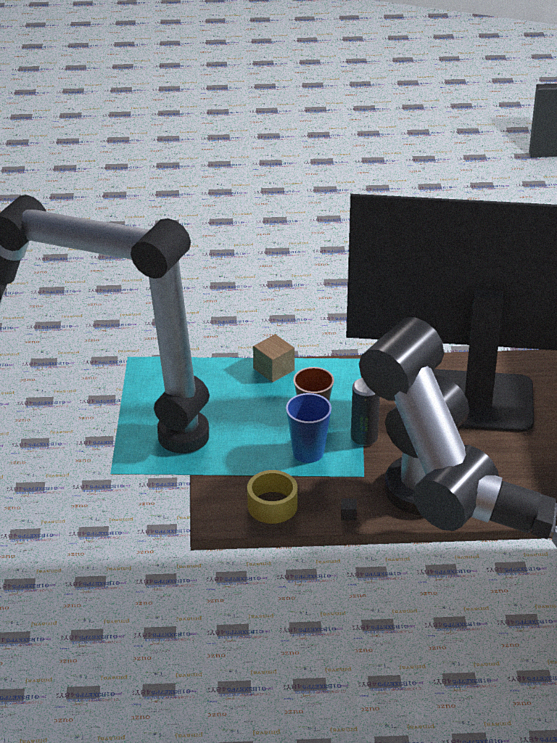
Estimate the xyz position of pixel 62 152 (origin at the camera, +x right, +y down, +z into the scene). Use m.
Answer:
(-0.682, -0.691, 5.114)

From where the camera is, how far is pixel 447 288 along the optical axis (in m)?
3.06

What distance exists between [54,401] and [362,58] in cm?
201.9

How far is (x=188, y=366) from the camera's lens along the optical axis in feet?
9.91

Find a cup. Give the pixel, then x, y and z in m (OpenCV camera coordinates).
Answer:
(308, 426), at (0.056, 0.102, 3.016)

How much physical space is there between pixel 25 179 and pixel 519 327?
7.612 feet

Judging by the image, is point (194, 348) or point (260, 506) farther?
point (194, 348)

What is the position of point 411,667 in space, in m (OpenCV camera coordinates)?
(0.287, 0.637, 3.487)

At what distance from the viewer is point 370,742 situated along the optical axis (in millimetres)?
3333

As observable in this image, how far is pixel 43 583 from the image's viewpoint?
12.079ft

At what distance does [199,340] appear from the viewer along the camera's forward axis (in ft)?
14.33

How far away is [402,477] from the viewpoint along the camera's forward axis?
299.2 centimetres

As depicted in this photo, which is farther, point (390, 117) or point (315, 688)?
point (390, 117)

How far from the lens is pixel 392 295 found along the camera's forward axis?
10.114 ft

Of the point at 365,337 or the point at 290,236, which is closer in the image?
the point at 365,337

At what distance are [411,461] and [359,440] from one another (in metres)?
0.20

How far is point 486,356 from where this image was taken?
3.12 m

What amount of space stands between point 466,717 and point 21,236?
135.7cm
